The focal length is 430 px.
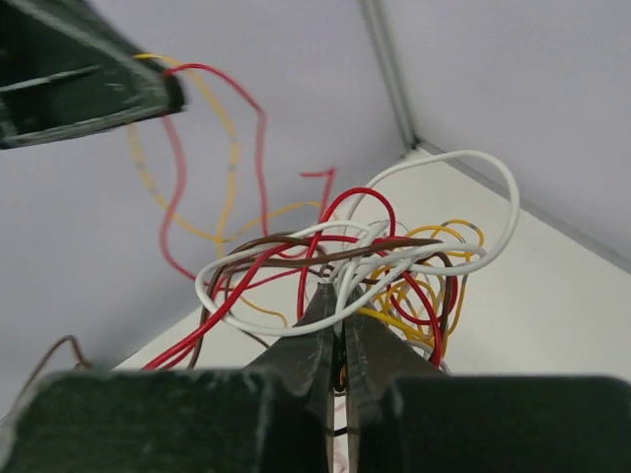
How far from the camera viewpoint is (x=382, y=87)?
0.739 metres

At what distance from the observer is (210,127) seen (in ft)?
2.087

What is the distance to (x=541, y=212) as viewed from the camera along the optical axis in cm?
59.2

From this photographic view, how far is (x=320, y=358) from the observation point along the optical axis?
83 mm

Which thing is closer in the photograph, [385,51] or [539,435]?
[539,435]

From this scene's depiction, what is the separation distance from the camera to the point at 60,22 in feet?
0.588

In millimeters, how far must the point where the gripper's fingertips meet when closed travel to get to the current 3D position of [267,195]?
604

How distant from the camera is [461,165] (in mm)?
716

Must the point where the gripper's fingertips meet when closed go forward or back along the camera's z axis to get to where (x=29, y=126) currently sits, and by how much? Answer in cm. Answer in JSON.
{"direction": "forward", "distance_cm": 4.9}

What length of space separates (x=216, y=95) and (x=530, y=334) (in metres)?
0.525

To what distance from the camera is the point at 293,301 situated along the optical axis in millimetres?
668

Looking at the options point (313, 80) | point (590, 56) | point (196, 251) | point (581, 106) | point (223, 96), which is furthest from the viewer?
point (196, 251)

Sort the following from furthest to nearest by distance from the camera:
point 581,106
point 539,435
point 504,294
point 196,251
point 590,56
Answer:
point 196,251 > point 504,294 > point 581,106 > point 590,56 > point 539,435

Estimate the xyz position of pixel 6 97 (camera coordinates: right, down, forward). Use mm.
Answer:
(-135, -61, 196)

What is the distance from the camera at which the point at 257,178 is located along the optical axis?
0.716 meters

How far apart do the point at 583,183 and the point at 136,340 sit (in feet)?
2.403

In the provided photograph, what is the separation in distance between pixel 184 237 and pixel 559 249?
56.1 cm

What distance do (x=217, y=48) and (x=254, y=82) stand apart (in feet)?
0.229

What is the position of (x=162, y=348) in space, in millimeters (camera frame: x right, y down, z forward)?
(-250, 183, 712)

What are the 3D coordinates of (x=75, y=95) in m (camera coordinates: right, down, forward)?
(-0.102, -0.061, 0.189)

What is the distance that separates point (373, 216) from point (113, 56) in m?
0.566

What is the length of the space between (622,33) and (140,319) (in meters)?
0.767

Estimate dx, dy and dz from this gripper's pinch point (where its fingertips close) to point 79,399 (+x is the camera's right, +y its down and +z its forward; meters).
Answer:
(-0.027, -0.007, -0.116)

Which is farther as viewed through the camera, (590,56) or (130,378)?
(590,56)

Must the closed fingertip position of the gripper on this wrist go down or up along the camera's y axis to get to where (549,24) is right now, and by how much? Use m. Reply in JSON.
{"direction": "up", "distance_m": 0.229}

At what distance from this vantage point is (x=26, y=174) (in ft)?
1.839
